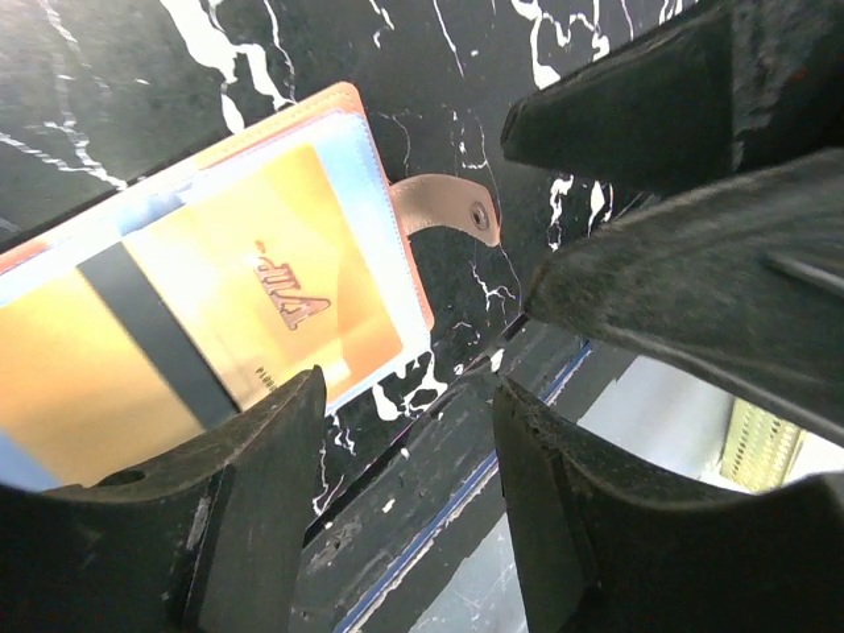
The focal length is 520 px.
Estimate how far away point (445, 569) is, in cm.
30.6
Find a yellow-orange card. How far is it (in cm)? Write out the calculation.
Location: (259, 269)
Edges: (192, 338), (359, 249)
Size in pixels = sqrt((359 - 192)**2 + (338 - 249)**2) = 189 px
True size ~ 6.3 cm
Distance from the camera = focal length * true size / size in pixels = 520 * 6.3 / 189 = 17.3 cm
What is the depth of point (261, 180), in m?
0.15
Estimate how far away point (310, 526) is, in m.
0.22
